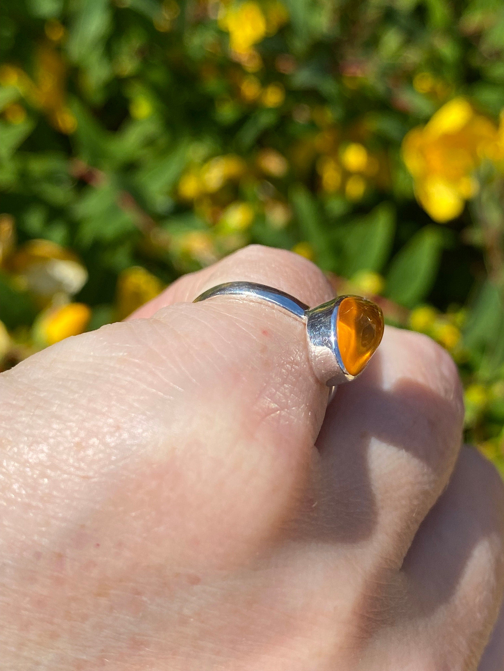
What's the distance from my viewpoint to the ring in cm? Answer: 13 cm.
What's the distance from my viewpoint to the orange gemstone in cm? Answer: 12 cm.
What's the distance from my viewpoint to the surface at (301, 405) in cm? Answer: 12 cm.
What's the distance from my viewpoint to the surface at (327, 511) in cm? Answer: 13 cm.
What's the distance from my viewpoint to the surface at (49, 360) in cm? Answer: 12 cm.
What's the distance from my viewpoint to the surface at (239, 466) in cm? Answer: 12 cm.
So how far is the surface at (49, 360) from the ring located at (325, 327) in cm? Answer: 4 cm.
